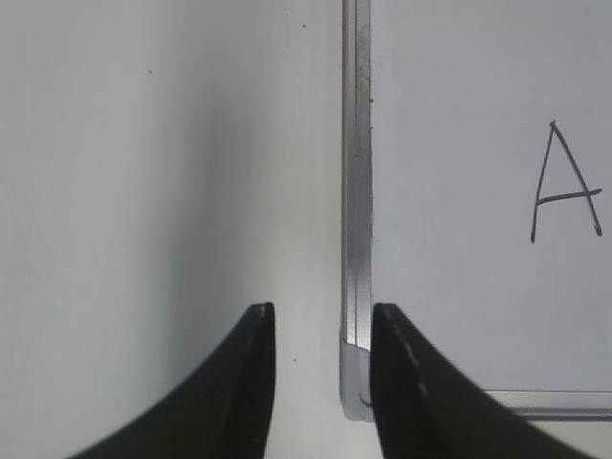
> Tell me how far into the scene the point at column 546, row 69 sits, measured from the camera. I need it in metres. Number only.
0.335
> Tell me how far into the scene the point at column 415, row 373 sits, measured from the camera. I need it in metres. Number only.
0.084
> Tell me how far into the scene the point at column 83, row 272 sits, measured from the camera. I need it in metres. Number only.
0.318
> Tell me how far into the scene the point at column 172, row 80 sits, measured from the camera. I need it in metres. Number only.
0.335
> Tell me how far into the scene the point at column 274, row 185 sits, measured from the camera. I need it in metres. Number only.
0.326
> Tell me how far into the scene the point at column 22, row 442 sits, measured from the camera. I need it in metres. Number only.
0.305
